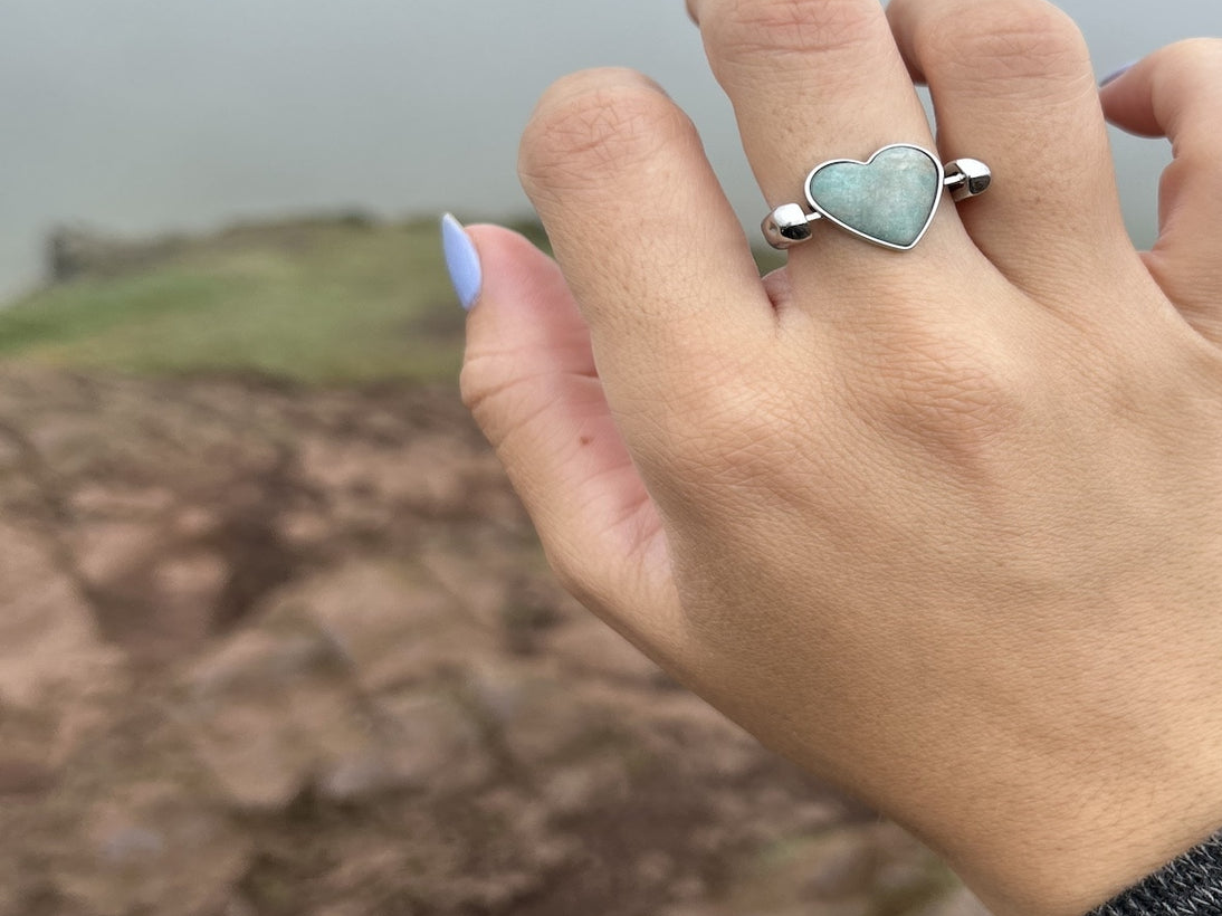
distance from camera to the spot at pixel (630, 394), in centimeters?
The camera is 20.8 cm from the spot at pixel (630, 394).
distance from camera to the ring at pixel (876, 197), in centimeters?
The camera is 20.2 cm from the ring at pixel (876, 197).
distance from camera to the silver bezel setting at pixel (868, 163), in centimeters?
The camera is 20.3 cm from the silver bezel setting at pixel (868, 163).
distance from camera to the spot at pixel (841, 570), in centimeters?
The camera is 20.3 cm from the spot at pixel (841, 570).
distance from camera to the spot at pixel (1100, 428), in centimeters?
The camera is 20.8 cm from the spot at pixel (1100, 428).
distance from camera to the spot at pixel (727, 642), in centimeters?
The camera is 21.1 cm from the spot at pixel (727, 642).
